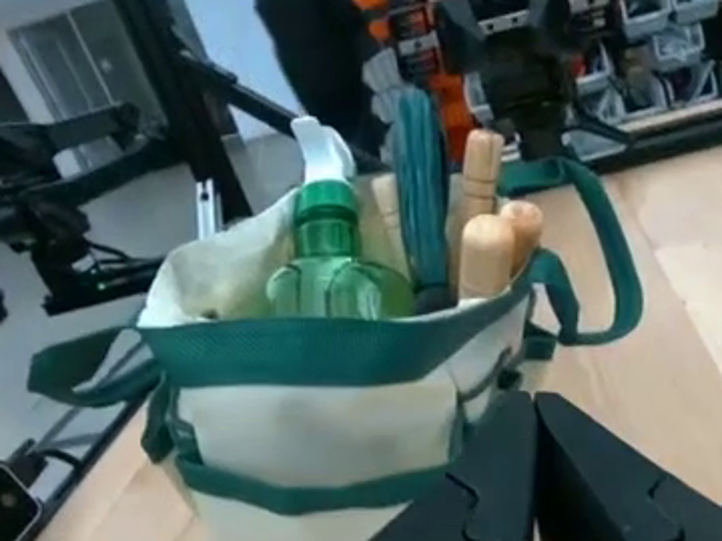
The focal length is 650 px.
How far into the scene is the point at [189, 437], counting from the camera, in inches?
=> About 8.5 in.
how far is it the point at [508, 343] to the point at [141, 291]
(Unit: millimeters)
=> About 710 mm.
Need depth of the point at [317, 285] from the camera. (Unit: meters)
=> About 0.293 m.
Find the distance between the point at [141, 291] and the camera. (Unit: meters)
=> About 0.841 m.
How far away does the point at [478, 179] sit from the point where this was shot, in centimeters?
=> About 28.4 cm.
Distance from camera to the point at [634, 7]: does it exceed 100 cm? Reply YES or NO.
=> YES.
